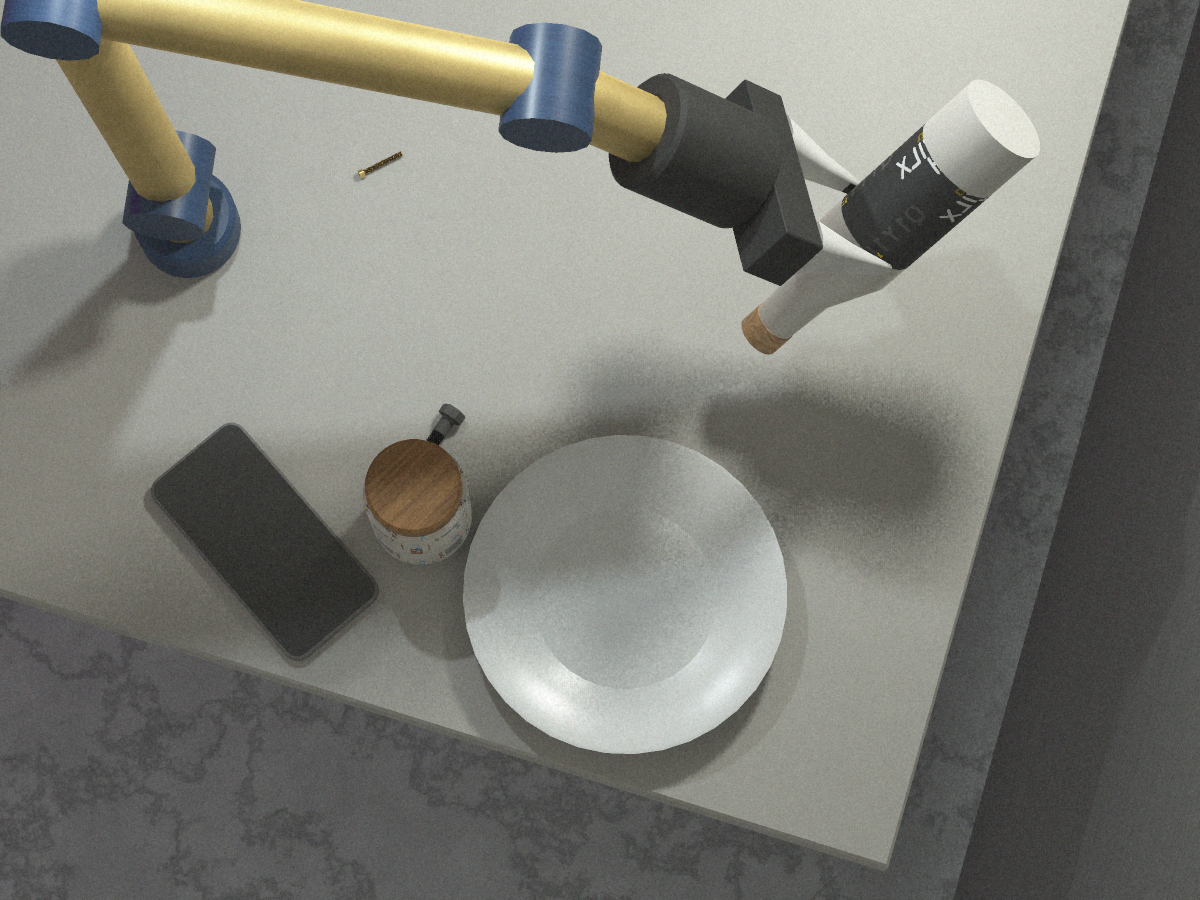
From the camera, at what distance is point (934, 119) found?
1587mm

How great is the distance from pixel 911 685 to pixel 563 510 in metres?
0.258

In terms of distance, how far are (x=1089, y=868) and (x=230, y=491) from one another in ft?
2.096

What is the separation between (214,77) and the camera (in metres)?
1.821

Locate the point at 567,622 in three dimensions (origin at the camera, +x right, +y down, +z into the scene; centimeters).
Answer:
(-2.2, 11.4, 172.6)

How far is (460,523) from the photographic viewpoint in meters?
1.684

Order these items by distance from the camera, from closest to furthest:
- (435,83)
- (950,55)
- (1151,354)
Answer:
(435,83) < (950,55) < (1151,354)

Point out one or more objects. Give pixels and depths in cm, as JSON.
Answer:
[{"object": "bottle", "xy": [908, 204], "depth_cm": 159.5}, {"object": "bolt", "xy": [445, 423], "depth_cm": 174.9}]

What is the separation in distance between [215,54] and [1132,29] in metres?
1.542

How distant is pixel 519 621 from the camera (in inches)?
67.78

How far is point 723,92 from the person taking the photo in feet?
5.971

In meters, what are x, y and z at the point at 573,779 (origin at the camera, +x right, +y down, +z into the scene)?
(-0.026, 0.323, 2.551)

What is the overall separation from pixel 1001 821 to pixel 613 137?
1.037 m

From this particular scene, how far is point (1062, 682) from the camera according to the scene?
2208mm

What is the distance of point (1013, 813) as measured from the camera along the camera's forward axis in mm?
2269

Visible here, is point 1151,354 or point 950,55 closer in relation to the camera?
point 950,55

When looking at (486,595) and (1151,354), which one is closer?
(486,595)

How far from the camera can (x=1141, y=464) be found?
2.128 metres
